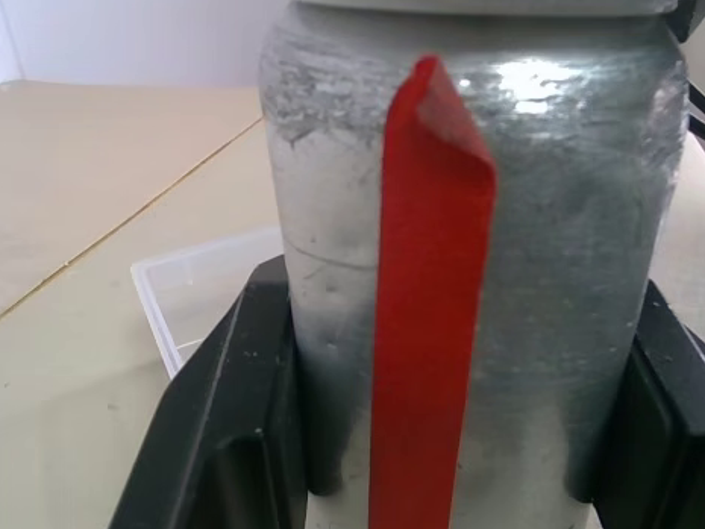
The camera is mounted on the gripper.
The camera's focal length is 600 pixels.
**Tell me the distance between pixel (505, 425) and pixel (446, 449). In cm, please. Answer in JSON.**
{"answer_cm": 0.7}

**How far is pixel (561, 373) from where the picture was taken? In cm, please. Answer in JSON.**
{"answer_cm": 6.0}

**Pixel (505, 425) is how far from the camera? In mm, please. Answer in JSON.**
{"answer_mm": 63}

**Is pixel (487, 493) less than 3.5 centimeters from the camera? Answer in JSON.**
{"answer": false}

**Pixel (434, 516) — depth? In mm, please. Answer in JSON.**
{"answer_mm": 67}

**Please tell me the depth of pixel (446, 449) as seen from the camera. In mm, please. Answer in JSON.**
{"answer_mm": 63}

